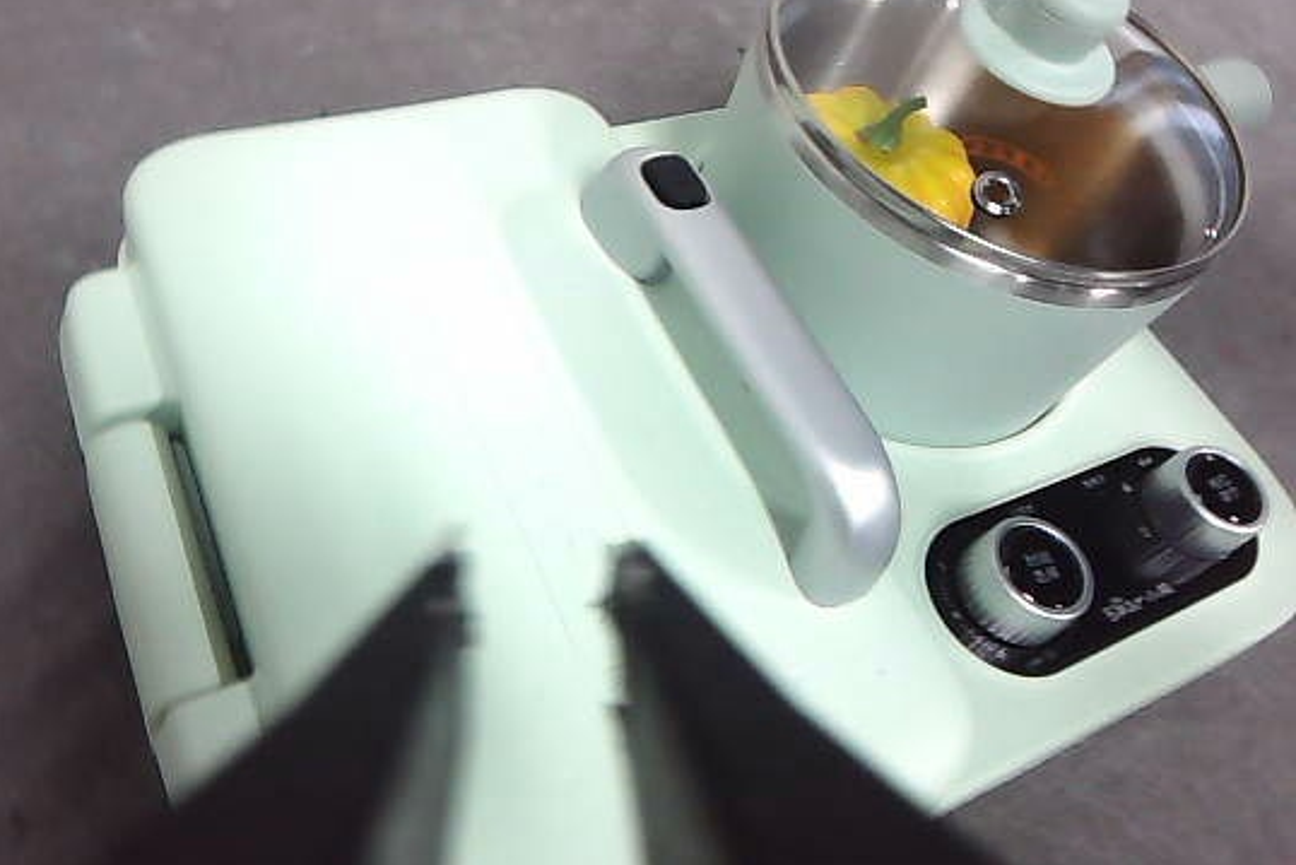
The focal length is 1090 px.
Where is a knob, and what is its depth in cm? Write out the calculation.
Position in the image: (1024, 579)
Endpoints: (976, 621), (1071, 543)
Span in pixels = sqrt((1071 - 976)^2 + (621 - 543)^2) = 123 px
Actual span ≈ 3.7 cm
Depth = focal length * actual span / span in pixels = 1090 * 3.7 / 123 = 32.8 cm
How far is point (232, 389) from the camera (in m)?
0.292
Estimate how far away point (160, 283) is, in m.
0.311
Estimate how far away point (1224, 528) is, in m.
0.351
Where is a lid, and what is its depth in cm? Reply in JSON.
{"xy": [984, 97], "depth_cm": 36.6}
